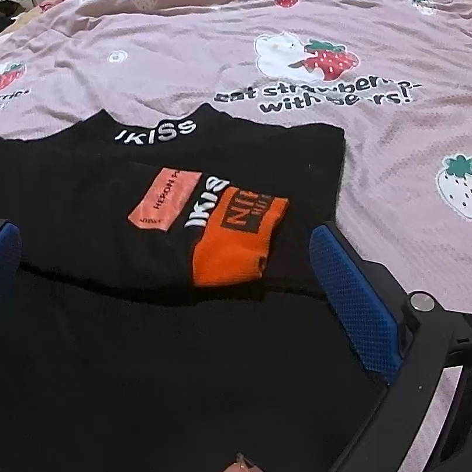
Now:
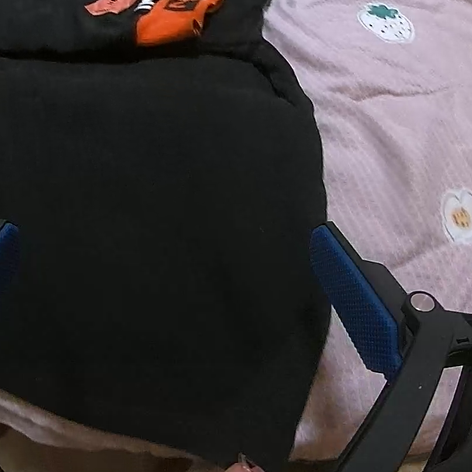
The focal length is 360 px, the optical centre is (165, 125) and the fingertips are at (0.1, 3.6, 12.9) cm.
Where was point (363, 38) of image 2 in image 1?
[445, 226]
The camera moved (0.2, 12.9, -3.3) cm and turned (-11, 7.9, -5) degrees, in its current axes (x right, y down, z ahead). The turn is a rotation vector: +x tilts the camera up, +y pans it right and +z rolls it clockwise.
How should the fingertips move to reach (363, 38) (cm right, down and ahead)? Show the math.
In image 1: (445, 226)
Lens distortion: too large to triangulate
Depth by eye ≈ 28.1 cm
Right of the camera ≈ 17.8 cm
Down from the camera ≈ -7.8 cm
From the fingertips = (right, down, depth) − fingertips = (17.8, -7.8, 28.1) − (0.1, 3.6, 12.9) = (17.7, -11.4, 15.2) cm
Is that point where the fingertips would close? no
